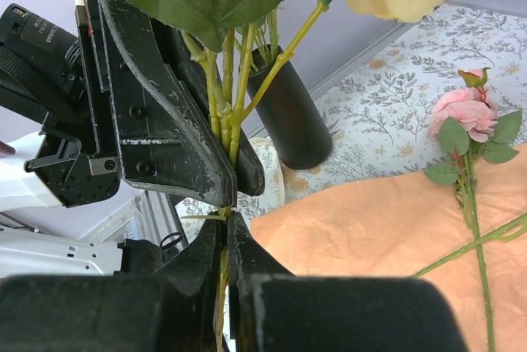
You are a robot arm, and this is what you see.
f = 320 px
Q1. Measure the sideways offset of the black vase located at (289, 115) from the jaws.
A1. 9.6 centimeters to the right.

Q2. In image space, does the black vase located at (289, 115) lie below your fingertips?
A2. No.

